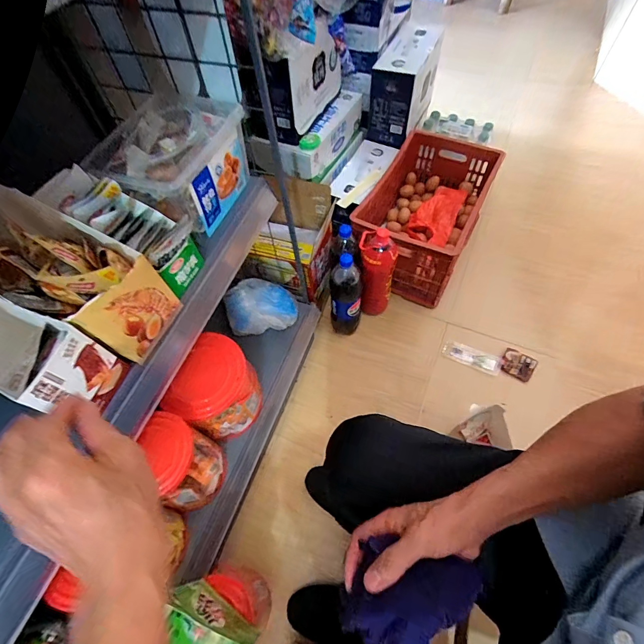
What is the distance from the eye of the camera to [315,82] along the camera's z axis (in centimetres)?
88.3

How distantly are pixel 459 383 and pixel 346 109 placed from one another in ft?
2.737

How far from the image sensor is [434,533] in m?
0.320

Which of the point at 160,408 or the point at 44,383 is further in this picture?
the point at 160,408

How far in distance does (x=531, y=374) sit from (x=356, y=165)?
0.794 metres

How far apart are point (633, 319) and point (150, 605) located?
1.356 meters

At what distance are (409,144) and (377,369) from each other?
2.394 feet

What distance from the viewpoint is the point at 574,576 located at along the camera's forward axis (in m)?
0.345

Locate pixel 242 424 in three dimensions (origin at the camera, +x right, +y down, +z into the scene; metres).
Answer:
(-0.161, 0.207, 0.717)

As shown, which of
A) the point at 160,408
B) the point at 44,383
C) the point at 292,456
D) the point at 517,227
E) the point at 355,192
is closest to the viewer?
the point at 44,383

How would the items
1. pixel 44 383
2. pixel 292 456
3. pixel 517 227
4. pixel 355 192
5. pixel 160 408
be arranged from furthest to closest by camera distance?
pixel 517 227 > pixel 355 192 > pixel 292 456 > pixel 160 408 > pixel 44 383

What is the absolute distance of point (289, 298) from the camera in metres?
0.897

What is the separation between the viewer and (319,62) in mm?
853

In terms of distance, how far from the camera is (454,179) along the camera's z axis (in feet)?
3.891

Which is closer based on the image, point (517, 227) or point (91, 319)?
point (91, 319)

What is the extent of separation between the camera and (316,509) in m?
0.809

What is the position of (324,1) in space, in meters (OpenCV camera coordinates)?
(0.005, -0.654, 0.719)

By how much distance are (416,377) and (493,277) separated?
445 mm

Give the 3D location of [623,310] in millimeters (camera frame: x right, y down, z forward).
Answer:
(917, -34, 1074)

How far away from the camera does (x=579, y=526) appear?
0.362 meters

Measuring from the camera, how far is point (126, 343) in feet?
1.344

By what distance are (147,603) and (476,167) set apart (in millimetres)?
1234

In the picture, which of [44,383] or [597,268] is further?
[597,268]
